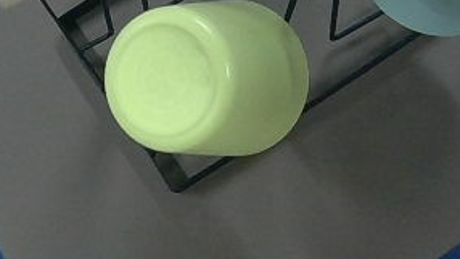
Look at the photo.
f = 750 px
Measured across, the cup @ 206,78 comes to 6.2 cm.
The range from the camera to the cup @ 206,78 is 29.2 cm.
